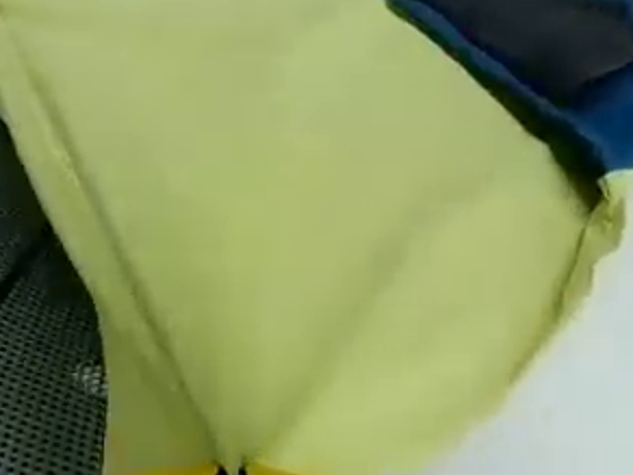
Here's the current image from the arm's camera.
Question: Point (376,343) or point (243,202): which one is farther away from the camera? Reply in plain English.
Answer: When point (376,343) and point (243,202) are compared by camera distance, the farther is point (243,202).

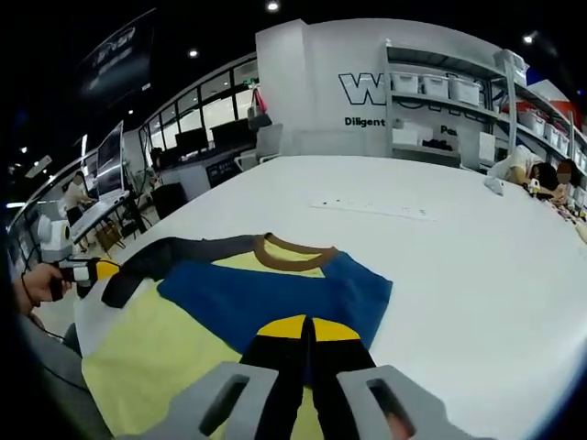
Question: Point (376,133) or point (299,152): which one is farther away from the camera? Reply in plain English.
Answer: When point (376,133) and point (299,152) are compared by camera distance, the farther is point (376,133).

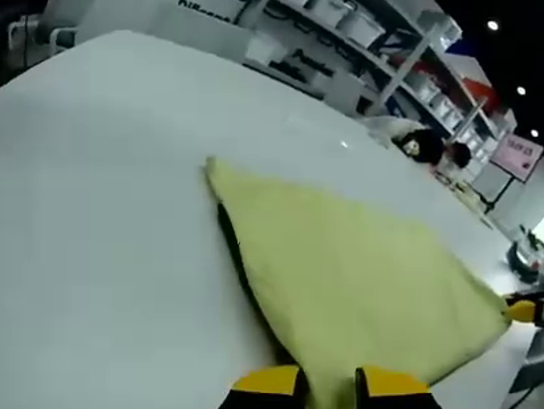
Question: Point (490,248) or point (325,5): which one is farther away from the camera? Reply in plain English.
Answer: When point (490,248) and point (325,5) are compared by camera distance, the farther is point (325,5).

